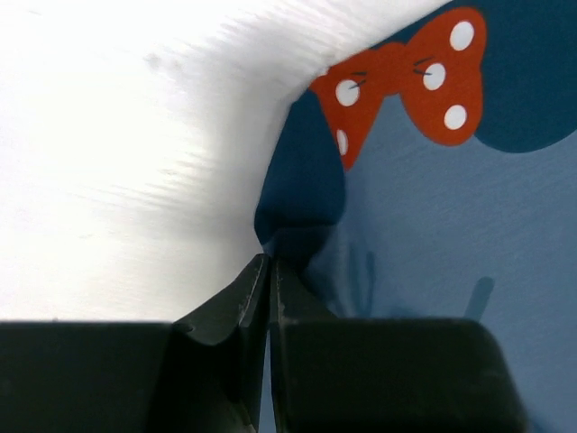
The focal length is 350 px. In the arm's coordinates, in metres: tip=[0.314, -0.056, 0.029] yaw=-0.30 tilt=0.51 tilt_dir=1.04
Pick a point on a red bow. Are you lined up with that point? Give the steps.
Red bow: at (434, 71)
Going straight down, the gripper lands at: (269, 250)
Error right in the picture ≈ 0.066 m
Error up in the picture ≈ 0.075 m
Picture right, in the arm's axes = (cos(yaw), sin(yaw)) = (cos(-0.30), sin(-0.30)) = (0.955, -0.296)
Picture up, in the arm's axes = (-sin(yaw), cos(yaw)) = (0.296, 0.955)
Move = error right * picture right + error up * picture up = 0.066 * (0.955, -0.296) + 0.075 * (0.296, 0.955) = (0.085, 0.052) m
New position = tip + move = (0.314, -0.056) + (0.085, 0.052) = (0.399, -0.004) m
Distance to move = sqrt(0.085^2 + 0.052^2) = 0.100 m
Lined up (within 0.02 m)? 0.100 >= 0.02, so no
